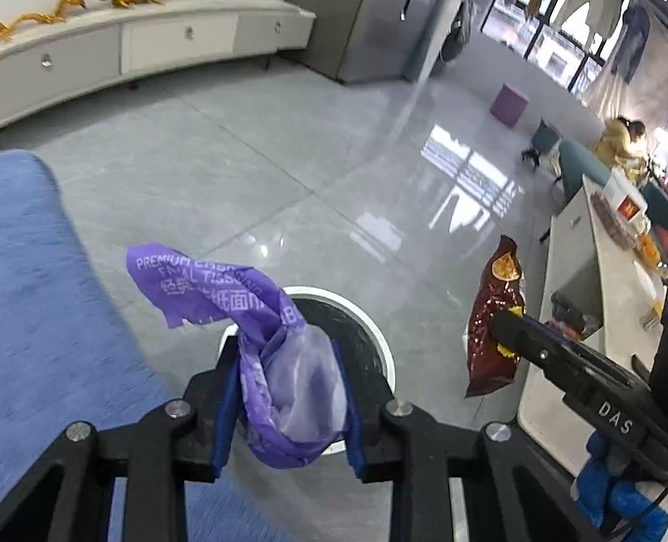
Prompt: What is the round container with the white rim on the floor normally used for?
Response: Holding trash

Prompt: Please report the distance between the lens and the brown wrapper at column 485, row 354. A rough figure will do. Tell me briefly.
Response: Close to 7 inches.

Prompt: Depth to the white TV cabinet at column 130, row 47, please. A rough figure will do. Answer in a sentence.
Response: The white TV cabinet at column 130, row 47 sits about 36 inches away.

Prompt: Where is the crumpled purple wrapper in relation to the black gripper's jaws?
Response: The purple wrapper is held between the gripper's jaws.

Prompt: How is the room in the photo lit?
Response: Bright daylight from windows

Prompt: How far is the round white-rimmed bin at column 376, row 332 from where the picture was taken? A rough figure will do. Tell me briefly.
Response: Maybe 20 inches.

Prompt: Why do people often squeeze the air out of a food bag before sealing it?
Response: Removing the air helps the food stay fresh longer and saves storage space.

